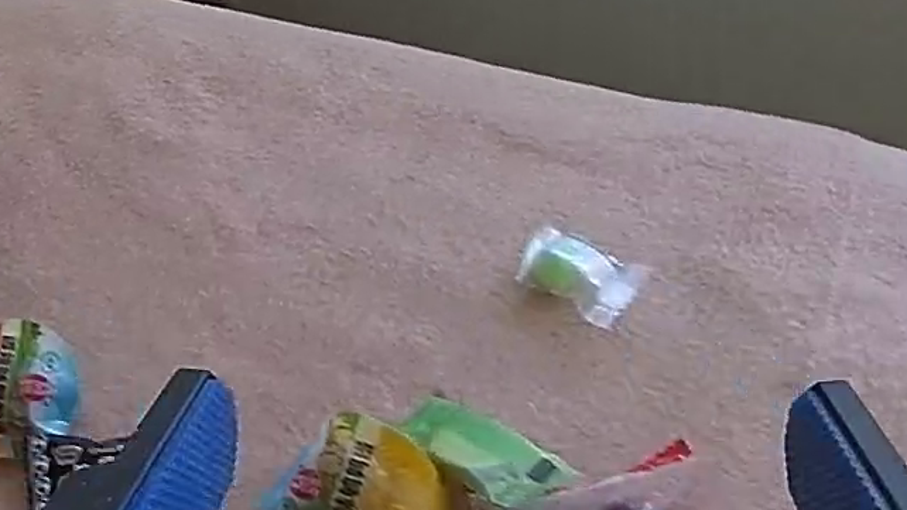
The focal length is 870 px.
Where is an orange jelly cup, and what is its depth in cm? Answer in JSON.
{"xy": [13, 392], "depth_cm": 20.7}
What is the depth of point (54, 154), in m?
0.288
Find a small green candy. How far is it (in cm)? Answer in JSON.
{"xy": [571, 264], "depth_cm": 24.5}
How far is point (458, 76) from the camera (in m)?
0.318
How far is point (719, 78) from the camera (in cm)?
73.6
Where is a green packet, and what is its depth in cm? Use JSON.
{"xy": [486, 448], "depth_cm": 20.8}
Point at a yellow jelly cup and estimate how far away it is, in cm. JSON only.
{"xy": [366, 497], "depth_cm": 19.4}
